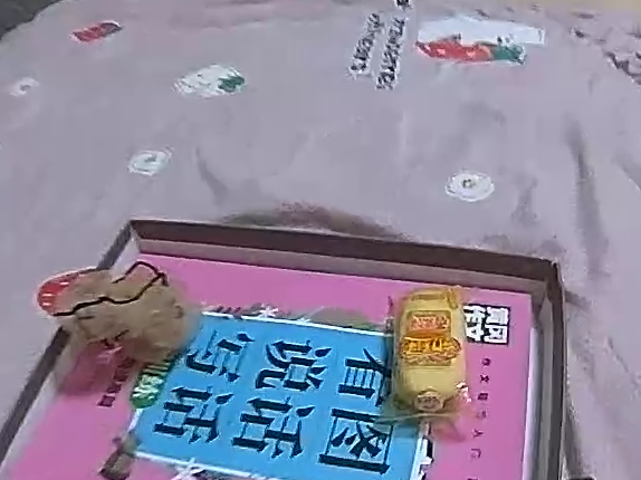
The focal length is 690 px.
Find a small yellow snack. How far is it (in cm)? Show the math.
Position in the image: (432, 324)
Edge pixels: (393, 351), (463, 351)
Apparent size = 463 − 393 = 70 px
Actual size ≈ 4.0 cm
Distance = focal length × actual size / apparent size = 690 × 4.0 / 70 = 39.4 cm
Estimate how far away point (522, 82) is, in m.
0.62
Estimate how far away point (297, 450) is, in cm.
37.8
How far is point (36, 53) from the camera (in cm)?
79.0
